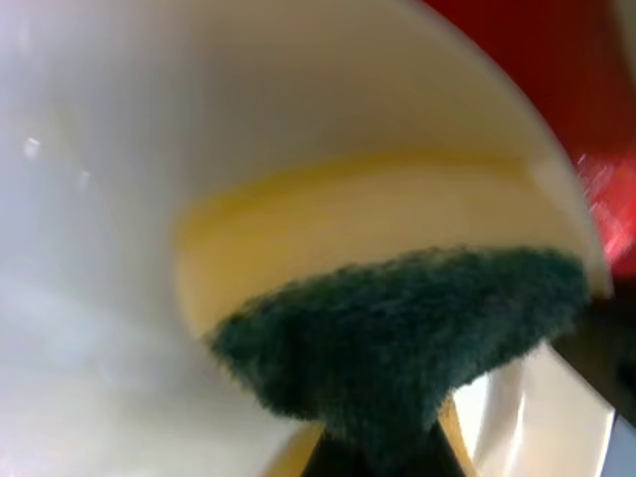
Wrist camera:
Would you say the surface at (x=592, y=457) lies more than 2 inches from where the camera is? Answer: yes
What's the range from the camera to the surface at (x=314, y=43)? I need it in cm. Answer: 7.2
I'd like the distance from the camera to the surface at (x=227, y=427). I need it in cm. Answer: 9.4
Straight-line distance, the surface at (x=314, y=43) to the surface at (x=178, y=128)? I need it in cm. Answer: 2.3
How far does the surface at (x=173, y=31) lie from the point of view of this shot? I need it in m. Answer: 0.068
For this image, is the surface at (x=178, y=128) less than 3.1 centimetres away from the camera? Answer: no
